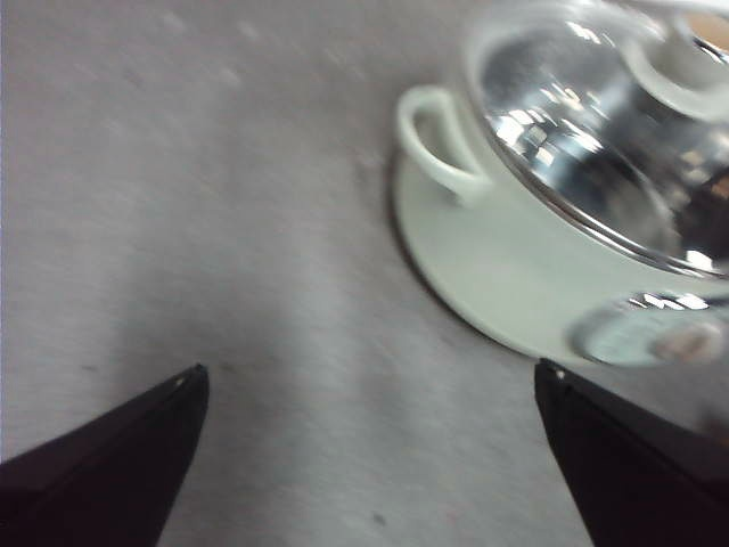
For this image, determine the depth of the pot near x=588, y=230. 0.26m
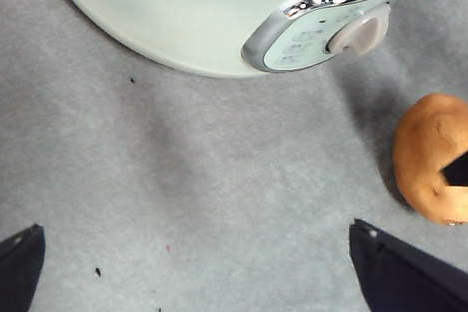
For this image, determine the depth of the potato. 0.31m
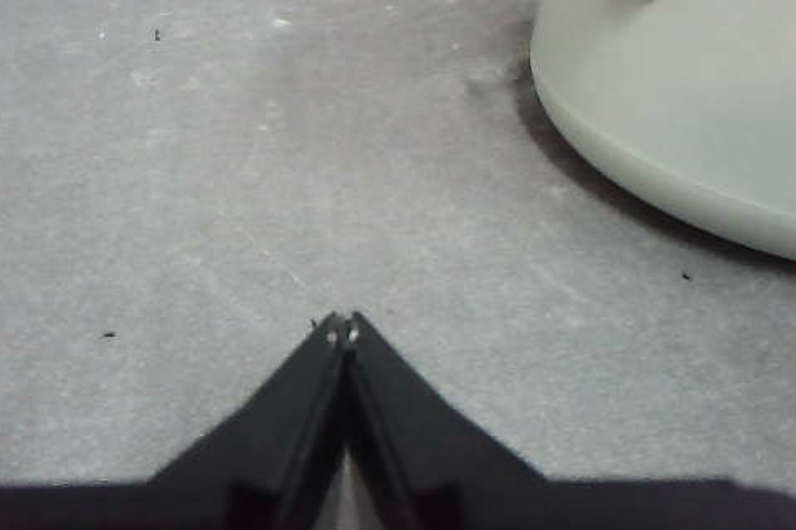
For this image, determine the depth of the pot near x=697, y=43. 0.26m
